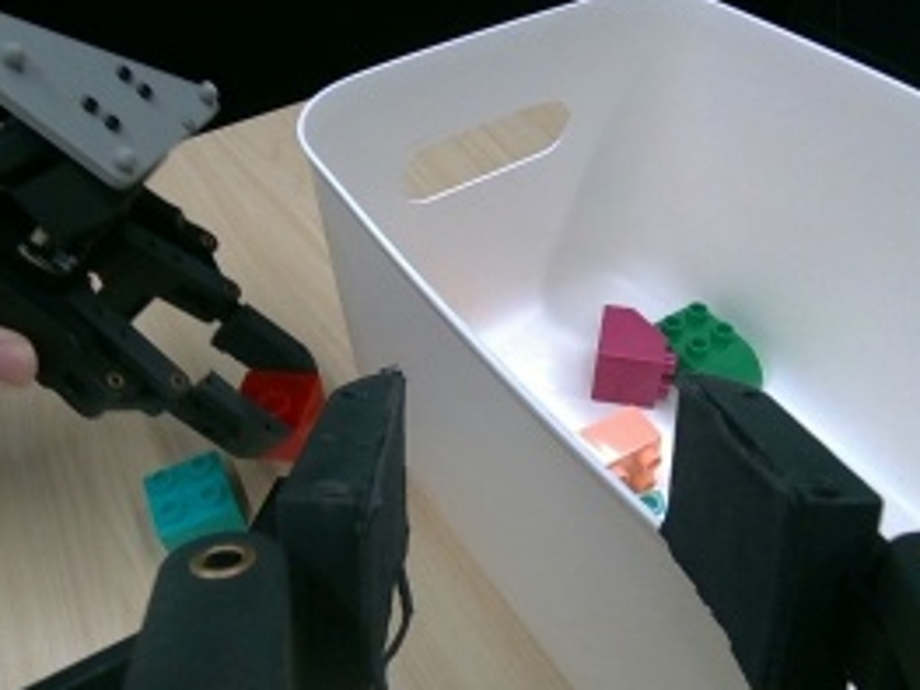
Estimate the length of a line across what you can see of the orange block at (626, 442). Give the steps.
Actual span ≈ 3.0 cm
Endpoints: (609, 419), (655, 480)
Apparent span = √((655 − 609)² + (480 − 419)²) = 76 px
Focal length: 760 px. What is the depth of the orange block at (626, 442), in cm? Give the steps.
Distance from the camera = focal length × actual span ÷ apparent span = 760 × 3.0 ÷ 76 = 30.0 cm
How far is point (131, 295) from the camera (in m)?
0.287
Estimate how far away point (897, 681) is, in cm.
6.7
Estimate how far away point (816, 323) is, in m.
0.320
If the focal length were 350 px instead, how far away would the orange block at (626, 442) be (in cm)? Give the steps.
Distance from the camera = focal length × actual span ÷ apparent span = 350 × 3.0 ÷ 76 = 13.8 cm
